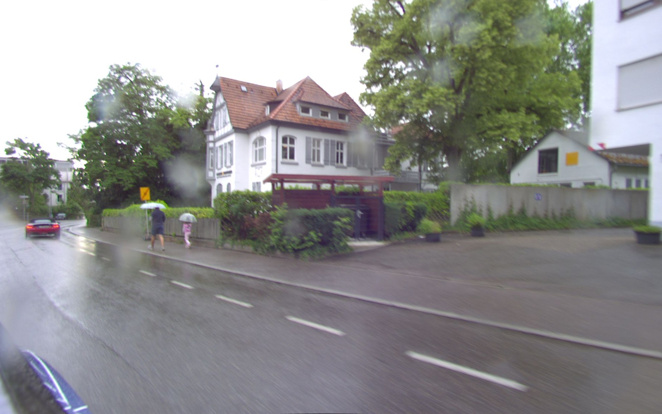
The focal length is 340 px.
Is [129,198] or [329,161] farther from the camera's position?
[129,198]

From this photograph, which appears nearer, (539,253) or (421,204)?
(539,253)

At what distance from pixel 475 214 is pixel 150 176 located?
31589 mm

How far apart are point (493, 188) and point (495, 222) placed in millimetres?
1600

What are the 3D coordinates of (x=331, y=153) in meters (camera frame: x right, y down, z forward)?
(0.48, -4.09, 27.59)

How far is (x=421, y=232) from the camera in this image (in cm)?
1477

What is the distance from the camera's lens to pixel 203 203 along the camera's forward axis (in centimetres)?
3755

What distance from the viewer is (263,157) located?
26187mm

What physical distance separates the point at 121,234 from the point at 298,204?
53.6ft

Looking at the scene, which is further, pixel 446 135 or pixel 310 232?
pixel 446 135

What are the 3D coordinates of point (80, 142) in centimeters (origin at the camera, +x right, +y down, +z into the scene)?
(-2187, -549, 3066)

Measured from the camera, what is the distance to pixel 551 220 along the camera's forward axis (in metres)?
17.2

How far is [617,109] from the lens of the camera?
35.8 feet

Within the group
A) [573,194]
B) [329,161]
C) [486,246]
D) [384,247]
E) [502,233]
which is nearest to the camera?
[486,246]

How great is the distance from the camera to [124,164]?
3250 centimetres

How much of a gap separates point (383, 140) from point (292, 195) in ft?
70.3

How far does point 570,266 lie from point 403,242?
5.95 metres

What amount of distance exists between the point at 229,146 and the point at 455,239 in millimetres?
22092

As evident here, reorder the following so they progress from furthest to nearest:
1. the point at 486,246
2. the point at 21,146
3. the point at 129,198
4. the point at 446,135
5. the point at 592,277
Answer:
the point at 21,146 > the point at 129,198 > the point at 446,135 > the point at 486,246 > the point at 592,277

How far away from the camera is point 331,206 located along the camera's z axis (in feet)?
40.0

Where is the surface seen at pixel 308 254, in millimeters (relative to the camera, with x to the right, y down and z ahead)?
(-486, 1333, 9701)

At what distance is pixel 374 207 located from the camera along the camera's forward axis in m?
13.3

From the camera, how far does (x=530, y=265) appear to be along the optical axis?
7.61 m
